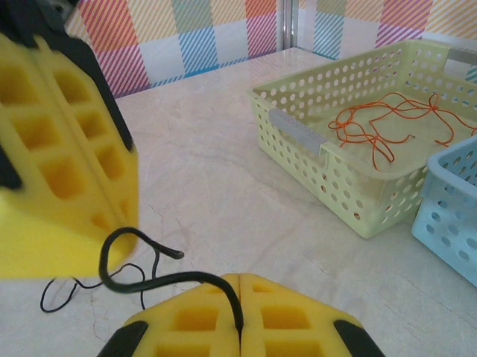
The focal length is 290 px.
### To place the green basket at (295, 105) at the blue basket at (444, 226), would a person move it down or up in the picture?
Down.

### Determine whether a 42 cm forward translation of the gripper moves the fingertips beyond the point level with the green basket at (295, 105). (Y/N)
Y.

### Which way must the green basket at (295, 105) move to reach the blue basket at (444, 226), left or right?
Right.

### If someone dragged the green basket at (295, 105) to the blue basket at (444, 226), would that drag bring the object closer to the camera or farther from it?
Closer.

